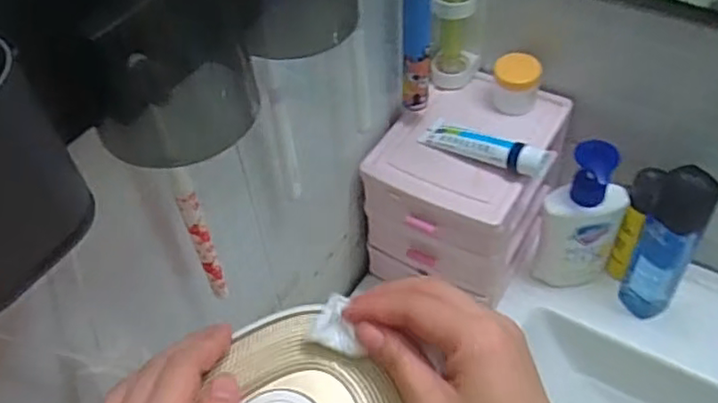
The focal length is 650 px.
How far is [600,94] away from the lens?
57.0cm

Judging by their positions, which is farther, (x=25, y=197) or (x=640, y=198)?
(x=640, y=198)

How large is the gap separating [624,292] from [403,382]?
390 millimetres

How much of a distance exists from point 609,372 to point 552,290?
96mm

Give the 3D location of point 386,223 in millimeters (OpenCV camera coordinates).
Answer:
(25, 20, 598)

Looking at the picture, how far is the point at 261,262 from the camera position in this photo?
1.623 ft

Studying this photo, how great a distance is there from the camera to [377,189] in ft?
1.850

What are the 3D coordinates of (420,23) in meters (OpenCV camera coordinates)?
(0.049, -0.141, 0.515)

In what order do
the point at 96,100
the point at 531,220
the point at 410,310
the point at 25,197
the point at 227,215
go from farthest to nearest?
the point at 531,220 > the point at 227,215 > the point at 410,310 > the point at 96,100 > the point at 25,197

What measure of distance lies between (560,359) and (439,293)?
38.9 centimetres

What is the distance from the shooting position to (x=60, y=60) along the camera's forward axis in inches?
10.75

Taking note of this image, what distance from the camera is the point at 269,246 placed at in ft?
1.640

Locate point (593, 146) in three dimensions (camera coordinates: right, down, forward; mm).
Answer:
(192, -45, 529)

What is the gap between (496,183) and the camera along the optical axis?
1.761 ft

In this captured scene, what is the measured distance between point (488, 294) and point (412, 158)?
0.140m

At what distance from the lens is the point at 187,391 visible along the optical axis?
0.307 metres

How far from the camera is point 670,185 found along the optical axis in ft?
1.708

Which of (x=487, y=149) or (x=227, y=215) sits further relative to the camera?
(x=487, y=149)

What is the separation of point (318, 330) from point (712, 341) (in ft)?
1.441

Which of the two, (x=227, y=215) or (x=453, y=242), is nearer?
(x=227, y=215)

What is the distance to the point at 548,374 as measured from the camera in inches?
26.34

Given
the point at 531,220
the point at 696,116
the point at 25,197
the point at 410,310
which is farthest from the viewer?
the point at 531,220

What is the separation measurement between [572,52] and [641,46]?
0.057m
